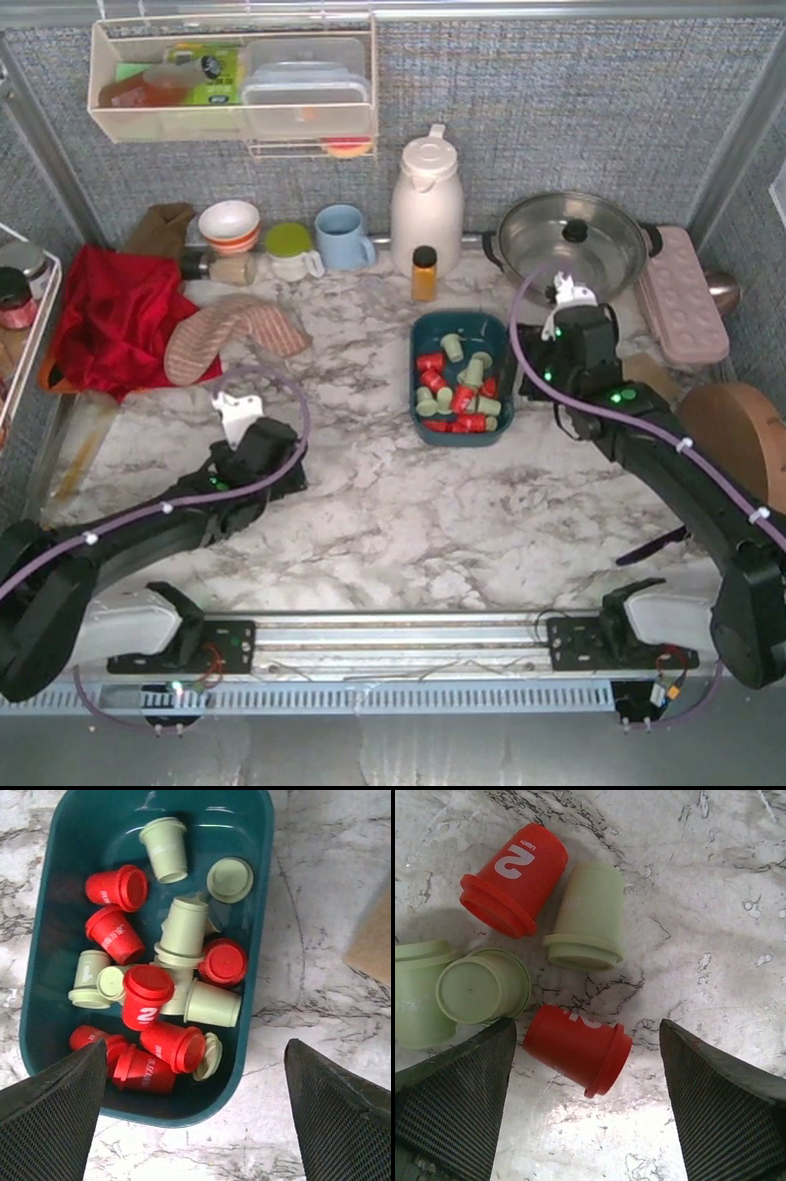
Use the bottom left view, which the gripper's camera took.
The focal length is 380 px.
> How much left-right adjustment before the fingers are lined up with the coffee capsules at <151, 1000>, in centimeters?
2.7 centimeters left
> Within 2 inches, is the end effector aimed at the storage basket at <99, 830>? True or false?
False
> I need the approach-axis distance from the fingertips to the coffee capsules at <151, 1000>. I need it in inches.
~3.2 inches
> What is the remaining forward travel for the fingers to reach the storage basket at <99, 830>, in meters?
~0.228 meters
